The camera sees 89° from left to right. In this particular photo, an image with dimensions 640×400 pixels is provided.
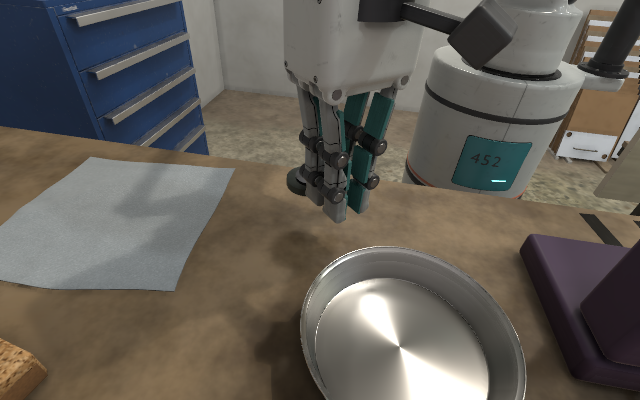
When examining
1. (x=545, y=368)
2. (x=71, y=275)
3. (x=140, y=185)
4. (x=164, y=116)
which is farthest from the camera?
(x=164, y=116)

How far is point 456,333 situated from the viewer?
257 millimetres

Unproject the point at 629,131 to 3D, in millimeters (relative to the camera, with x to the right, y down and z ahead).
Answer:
(2146, -475, 2274)

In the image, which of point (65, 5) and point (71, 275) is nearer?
point (71, 275)

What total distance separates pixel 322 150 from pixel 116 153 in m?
0.353

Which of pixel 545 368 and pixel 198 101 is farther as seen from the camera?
pixel 198 101

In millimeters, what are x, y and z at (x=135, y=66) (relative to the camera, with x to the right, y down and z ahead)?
(-670, -485, 1191)

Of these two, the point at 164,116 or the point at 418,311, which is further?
the point at 164,116

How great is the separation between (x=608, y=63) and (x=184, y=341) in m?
0.874

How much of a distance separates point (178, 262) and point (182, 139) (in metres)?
1.417

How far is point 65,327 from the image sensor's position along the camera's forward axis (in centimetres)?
25.6

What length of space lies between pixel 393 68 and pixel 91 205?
35.1 cm

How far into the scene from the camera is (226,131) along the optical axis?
239.5 centimetres

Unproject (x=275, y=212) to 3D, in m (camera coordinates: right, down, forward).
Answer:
(-0.051, 0.014, 0.377)

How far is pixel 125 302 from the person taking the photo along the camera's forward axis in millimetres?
276

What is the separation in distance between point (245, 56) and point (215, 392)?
118.10 inches

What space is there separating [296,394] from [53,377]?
6.64 inches

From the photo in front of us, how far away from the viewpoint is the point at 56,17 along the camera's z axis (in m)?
0.874

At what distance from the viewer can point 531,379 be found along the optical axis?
0.801 feet

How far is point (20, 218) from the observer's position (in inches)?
13.50

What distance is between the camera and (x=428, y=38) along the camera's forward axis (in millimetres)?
2513

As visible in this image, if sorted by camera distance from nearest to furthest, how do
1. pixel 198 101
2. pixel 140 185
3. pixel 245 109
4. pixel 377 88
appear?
1. pixel 377 88
2. pixel 140 185
3. pixel 198 101
4. pixel 245 109

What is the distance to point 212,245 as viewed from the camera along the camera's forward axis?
331 millimetres
